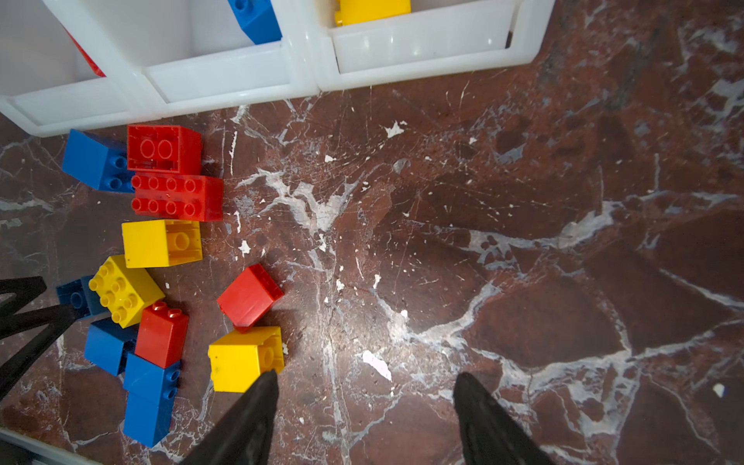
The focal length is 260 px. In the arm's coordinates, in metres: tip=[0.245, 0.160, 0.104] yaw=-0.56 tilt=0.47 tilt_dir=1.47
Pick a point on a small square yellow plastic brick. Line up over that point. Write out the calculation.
Small square yellow plastic brick: pixel (128, 291)
Where the gripper would land: (390, 301)
Offset right in the picture ≈ -0.211 m
Offset up in the picture ≈ 0.002 m
Picture right, in the arm's axes = (cos(yaw), sin(yaw)) = (cos(-0.56), sin(-0.56)) = (0.847, -0.531)
Picture up, in the arm's axes = (-sin(yaw), cos(yaw)) = (0.531, 0.847)
Move = offset right × picture right + offset up × picture up = -0.211 × (0.847, -0.531) + 0.002 × (0.531, 0.847) = (-0.178, 0.114) m
Target = tip + move = (0.245, 0.160) + (-0.178, 0.114) = (0.067, 0.274) m
Length of the move = √((-0.178)² + 0.114²) = 0.211 m
Lined up to begin with (within 0.02 m)? 0.211 ≥ 0.02, so no
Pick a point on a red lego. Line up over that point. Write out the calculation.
Red lego: pixel (164, 149)
Where the gripper would land: (390, 301)
Offset right in the picture ≈ -0.167 m
Offset up in the picture ≈ 0.106 m
Picture right, in the arm's axes = (cos(yaw), sin(yaw)) = (cos(-0.56), sin(-0.56)) = (0.847, -0.531)
Picture up, in the arm's axes = (-sin(yaw), cos(yaw)) = (0.531, 0.847)
Move = offset right × picture right + offset up × picture up = -0.167 × (0.847, -0.531) + 0.106 × (0.531, 0.847) = (-0.085, 0.178) m
Target = tip + move = (0.245, 0.160) + (-0.085, 0.178) = (0.160, 0.338) m
Length of the move = √((-0.085)² + 0.178²) = 0.197 m
Lined up to begin with (within 0.02 m)? 0.197 ≥ 0.02, so no
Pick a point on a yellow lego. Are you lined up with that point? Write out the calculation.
Yellow lego: pixel (246, 354)
Where the gripper would land: (390, 301)
Offset right in the picture ≈ -0.095 m
Offset up in the picture ≈ -0.031 m
Picture right, in the arm's axes = (cos(yaw), sin(yaw)) = (cos(-0.56), sin(-0.56)) = (0.847, -0.531)
Picture up, in the arm's axes = (-sin(yaw), cos(yaw)) = (0.531, 0.847)
Move = offset right × picture right + offset up × picture up = -0.095 × (0.847, -0.531) + (-0.031) × (0.531, 0.847) = (-0.097, 0.024) m
Target = tip + move = (0.245, 0.160) + (-0.097, 0.024) = (0.148, 0.184) m
Length of the move = √((-0.097)² + 0.024²) = 0.100 m
Lined up (within 0.02 m)? 0.100 ≥ 0.02, so no
